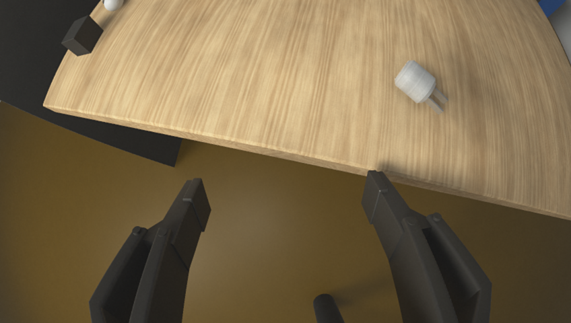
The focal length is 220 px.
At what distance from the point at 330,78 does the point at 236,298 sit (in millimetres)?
925

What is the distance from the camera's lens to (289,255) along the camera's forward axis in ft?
2.666

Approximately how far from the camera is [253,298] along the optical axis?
30.73 inches

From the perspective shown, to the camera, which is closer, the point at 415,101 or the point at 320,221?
the point at 415,101

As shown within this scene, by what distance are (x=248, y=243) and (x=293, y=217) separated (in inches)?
8.23

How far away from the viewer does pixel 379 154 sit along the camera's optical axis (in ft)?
0.453

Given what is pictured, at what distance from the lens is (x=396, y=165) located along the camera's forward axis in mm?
137

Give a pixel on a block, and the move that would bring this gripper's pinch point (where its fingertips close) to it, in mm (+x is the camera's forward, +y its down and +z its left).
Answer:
(82,36), offset (17, -159, 229)

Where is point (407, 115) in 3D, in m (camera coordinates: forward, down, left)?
(0.143, -0.034, -0.090)

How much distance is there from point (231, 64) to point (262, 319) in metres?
0.961

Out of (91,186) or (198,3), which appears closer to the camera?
(198,3)

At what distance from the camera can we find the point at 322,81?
148 mm

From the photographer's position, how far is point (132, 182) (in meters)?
0.875

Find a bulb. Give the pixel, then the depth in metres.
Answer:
(112, 5), 0.161 metres

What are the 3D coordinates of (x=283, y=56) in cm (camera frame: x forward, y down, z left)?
(15.3, -7.9, 0.2)

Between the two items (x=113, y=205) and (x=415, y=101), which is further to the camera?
(x=113, y=205)

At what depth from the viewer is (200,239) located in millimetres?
828

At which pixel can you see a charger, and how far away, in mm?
(419, 85), 126 mm

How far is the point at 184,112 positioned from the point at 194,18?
0.101 metres

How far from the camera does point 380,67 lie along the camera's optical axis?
15.0 centimetres
